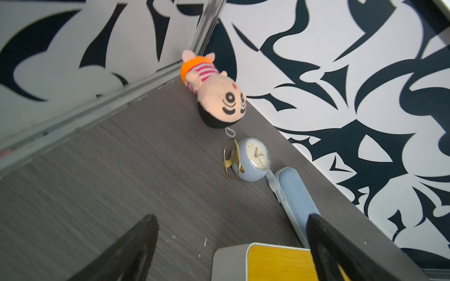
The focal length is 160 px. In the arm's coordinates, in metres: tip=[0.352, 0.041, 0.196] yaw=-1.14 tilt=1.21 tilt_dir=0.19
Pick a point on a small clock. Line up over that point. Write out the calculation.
Small clock: at (249, 161)
Where the gripper would land: (158, 249)
Offset right in the image ~ 0.124 m
Offset up in the image ~ 0.136 m
Image right, in the arm's axes = (cos(yaw), sin(yaw)) = (cos(-1.14), sin(-1.14)) = (0.418, -0.909)
Image up, in the arm's axes = (-sin(yaw), cos(yaw)) = (0.909, 0.418)
Move = offset right * image right + offset up * image up = 0.124 * (0.418, -0.909) + 0.136 * (0.909, 0.418) = (0.175, -0.056) m
Goal = tip + move = (0.352, 0.041) + (0.175, -0.056) = (0.527, -0.015) m
Distance to move = sqrt(0.175**2 + (-0.056)**2) = 0.184 m
Lined up before the move (within 0.02 m)? 0.184 >= 0.02, so no
